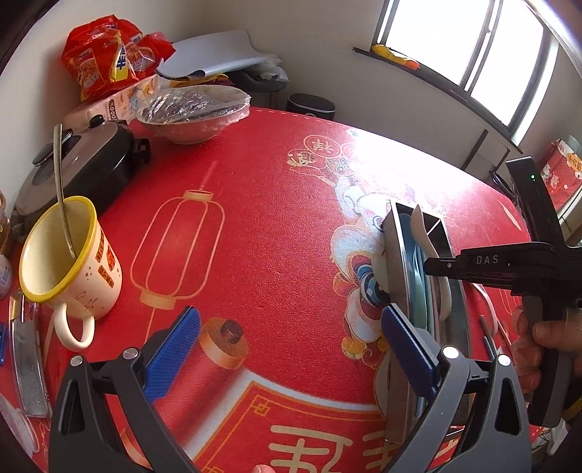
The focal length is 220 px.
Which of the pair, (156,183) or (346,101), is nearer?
(156,183)

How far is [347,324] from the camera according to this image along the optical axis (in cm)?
20.2

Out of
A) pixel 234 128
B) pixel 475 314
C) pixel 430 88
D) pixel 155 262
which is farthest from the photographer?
pixel 430 88

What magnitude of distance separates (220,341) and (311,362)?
0.267 ft

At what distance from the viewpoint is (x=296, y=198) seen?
0.29m

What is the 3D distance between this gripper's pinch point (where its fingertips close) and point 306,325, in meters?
0.08

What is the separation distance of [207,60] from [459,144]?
1.51 metres

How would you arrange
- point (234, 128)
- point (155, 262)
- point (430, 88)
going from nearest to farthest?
point (155, 262) → point (234, 128) → point (430, 88)

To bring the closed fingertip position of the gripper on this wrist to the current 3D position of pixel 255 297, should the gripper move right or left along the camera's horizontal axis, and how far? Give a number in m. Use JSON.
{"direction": "left", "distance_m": 0.031}

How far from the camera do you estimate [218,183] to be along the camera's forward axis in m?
0.28

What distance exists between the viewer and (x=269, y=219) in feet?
0.86

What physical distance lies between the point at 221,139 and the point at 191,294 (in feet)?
0.91

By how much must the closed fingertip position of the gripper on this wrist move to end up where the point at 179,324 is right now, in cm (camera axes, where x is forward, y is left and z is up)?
(-3.8, 5.2, -0.4)

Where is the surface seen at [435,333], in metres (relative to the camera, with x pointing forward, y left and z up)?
(0.201, -0.167, -0.105)

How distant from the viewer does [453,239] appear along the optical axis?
12.21 inches

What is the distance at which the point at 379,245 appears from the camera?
26.9 cm

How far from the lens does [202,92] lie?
33.4 cm

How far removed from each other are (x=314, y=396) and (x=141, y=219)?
0.867 ft

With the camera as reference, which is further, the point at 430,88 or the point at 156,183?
the point at 430,88

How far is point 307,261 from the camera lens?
237 millimetres

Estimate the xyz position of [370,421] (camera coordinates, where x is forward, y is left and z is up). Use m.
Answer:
(0.145, -0.074, -0.163)

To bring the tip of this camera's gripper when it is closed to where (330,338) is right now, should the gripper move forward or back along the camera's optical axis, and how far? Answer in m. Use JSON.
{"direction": "forward", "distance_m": 0.061}

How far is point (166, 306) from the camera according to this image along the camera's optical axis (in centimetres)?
18.0

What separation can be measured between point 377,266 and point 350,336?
0.308ft

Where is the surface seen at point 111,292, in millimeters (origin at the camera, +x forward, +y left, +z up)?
(148, 157, -44)

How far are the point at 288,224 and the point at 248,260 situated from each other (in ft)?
0.22

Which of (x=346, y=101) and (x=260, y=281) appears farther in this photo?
(x=346, y=101)
